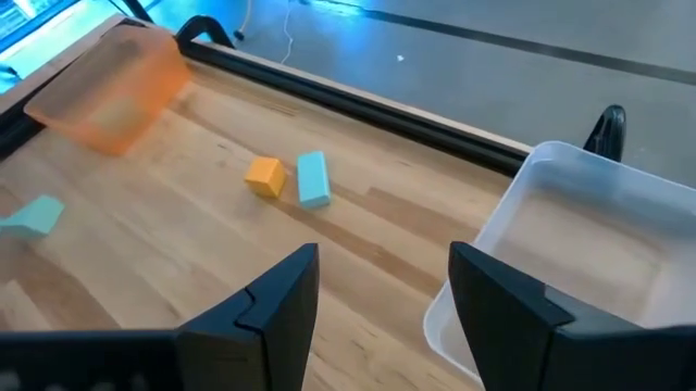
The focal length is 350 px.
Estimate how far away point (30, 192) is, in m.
0.471
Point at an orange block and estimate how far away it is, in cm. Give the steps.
Pixel: (264, 178)
Endpoints: (259, 195), (272, 158)
Apparent size = √((272 - 259)² + (195 - 158)²) = 39 px
True size ≈ 4.3 cm
Depth = focal length × true size / apparent size = 350 × 4.3 / 39 = 38.6 cm
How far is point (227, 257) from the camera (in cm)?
35.7
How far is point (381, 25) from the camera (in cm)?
200.2
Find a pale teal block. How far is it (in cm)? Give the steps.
Pixel: (312, 177)
Endpoints: (298, 181), (327, 178)
Apparent size = √((327 - 298)² + (181 - 178)²) = 29 px
True size ≈ 3.1 cm
Depth = focal length × true size / apparent size = 350 × 3.1 / 29 = 37.4 cm
